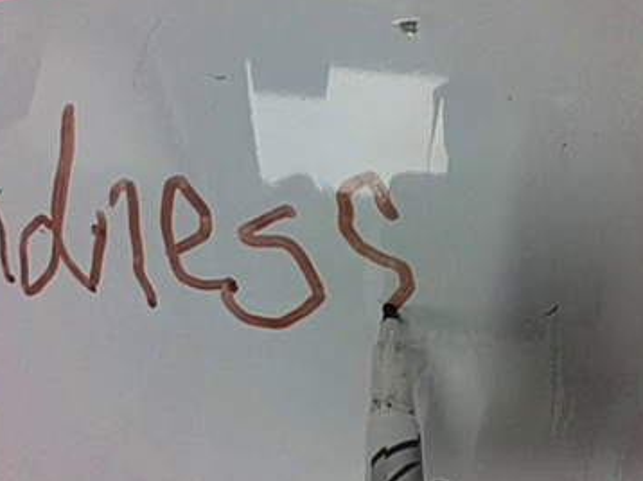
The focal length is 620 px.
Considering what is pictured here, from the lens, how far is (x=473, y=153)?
0.407ft

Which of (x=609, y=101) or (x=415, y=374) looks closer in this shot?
(x=609, y=101)

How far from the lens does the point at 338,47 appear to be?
0.410 feet

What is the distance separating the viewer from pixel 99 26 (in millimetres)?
139

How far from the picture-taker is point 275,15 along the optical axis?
126 mm

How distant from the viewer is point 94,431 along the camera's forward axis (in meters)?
0.180

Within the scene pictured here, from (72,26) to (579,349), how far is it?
14.4cm

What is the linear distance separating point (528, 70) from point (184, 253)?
0.298 ft

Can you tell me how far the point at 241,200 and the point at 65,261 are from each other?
0.192 feet

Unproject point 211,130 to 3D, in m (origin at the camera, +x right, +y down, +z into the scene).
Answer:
(-0.025, -0.025, 0.139)

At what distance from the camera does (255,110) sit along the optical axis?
0.134 meters

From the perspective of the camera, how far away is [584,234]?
0.402 ft

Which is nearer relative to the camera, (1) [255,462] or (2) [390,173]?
(2) [390,173]

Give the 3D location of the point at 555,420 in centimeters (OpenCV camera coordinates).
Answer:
(5.6, 4.4, 13.7)

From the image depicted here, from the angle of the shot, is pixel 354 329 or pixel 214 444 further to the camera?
pixel 214 444

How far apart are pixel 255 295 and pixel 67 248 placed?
5.6 centimetres

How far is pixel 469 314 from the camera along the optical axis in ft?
0.444
